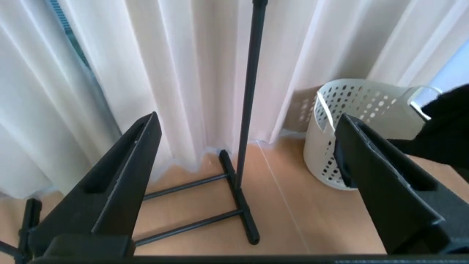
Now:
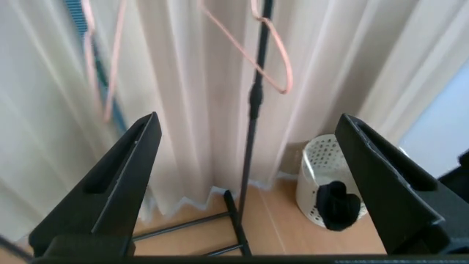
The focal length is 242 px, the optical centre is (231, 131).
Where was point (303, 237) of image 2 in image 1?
[313, 201]
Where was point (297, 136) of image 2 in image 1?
[307, 78]
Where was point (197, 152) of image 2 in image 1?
[183, 88]
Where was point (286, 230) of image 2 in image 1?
[293, 193]
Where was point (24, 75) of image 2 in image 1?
out of view
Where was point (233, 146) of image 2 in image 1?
[230, 84]
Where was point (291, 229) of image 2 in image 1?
[299, 192]
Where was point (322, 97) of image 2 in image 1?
[344, 17]
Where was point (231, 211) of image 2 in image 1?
[228, 173]
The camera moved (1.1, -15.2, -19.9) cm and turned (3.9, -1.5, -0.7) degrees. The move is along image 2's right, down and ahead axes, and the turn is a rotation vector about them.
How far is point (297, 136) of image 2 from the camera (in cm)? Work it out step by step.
Match in image 1: (307, 78)
Lens distortion: small
With the camera's turn undone = (307, 78) rotated by (-3.9, 1.5, 0.7) degrees = (314, 96)
Parallax in y = 96 - 136 = -40 px
Pixels from centre = 96 - 131 = -35 px
Depth = (focal length * move down - pixels from centre * move ahead) / parallax = (242 * (-15.2) - (-35) * (-19.9)) / (-40) = (-3678.4 - 696.5) / (-40) = -4374.9 / (-40) = 109.4 cm
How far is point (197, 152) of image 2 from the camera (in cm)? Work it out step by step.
Match in image 1: (183, 88)
Lens distortion: small
With the camera's turn undone = (183, 88) rotated by (-3.9, 1.5, 0.7) degrees = (190, 104)
Parallax in y = 104 - 152 = -48 px
Pixels from centre = 104 - 131 = -27 px
Depth = (focal length * move down - pixels from centre * move ahead) / parallax = (242 * (-15.2) - (-27) * (-19.9)) / (-48) = (-3678.4 - 537.3) / (-48) = -4215.7 / (-48) = 87.8 cm
